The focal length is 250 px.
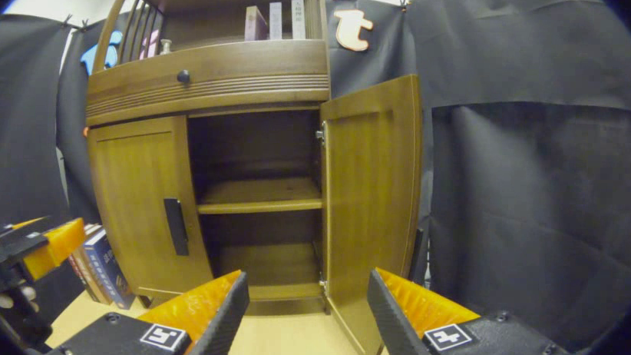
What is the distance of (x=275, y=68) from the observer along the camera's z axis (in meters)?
0.420

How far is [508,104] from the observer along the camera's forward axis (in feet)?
1.852

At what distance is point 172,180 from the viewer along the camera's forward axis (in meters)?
0.436

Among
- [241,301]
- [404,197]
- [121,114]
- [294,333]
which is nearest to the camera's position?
[241,301]

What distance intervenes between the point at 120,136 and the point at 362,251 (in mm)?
537

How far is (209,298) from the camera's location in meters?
0.106

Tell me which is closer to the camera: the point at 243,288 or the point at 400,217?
the point at 243,288

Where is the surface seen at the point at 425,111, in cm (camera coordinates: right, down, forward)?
(52.4, -35.2, 103.5)

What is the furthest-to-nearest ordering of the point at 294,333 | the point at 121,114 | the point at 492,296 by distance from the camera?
the point at 492,296 → the point at 294,333 → the point at 121,114

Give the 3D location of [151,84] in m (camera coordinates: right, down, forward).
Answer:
(-0.330, -0.217, 0.378)

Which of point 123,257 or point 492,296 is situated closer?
point 123,257

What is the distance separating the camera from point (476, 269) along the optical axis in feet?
2.321

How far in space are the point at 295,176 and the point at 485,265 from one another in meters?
0.774

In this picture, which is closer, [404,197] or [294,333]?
[404,197]

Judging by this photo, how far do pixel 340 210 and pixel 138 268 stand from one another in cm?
54.1

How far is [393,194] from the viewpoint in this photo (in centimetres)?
24.3

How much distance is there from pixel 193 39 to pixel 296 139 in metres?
0.592

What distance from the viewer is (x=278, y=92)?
428mm

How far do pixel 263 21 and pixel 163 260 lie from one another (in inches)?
33.61

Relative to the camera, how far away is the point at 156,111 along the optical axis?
39.2 centimetres

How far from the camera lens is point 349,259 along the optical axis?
0.391 metres

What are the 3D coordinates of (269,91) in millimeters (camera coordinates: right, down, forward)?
(-84, -182, 425)

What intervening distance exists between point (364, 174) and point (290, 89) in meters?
0.246
